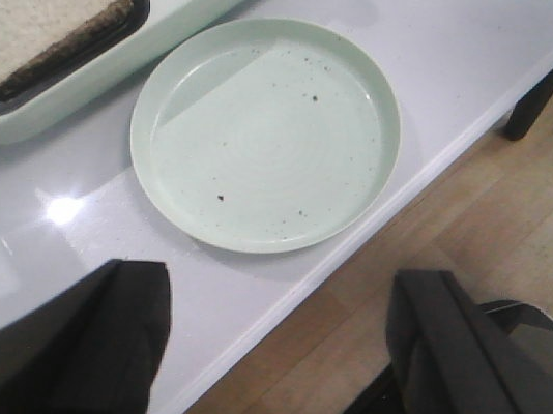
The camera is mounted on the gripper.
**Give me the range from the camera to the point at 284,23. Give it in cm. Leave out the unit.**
37.6

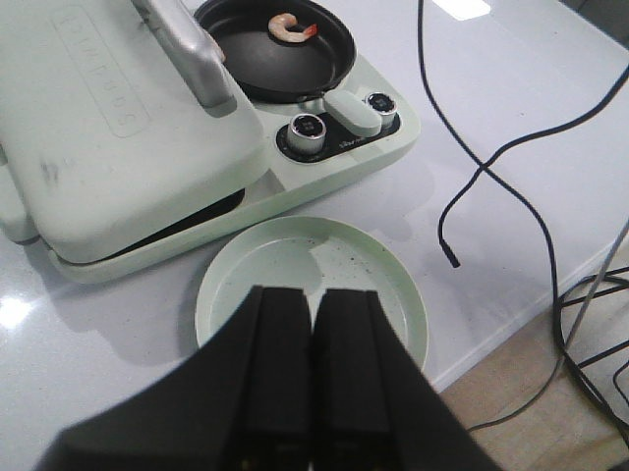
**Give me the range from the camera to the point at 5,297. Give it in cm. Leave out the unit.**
36.6

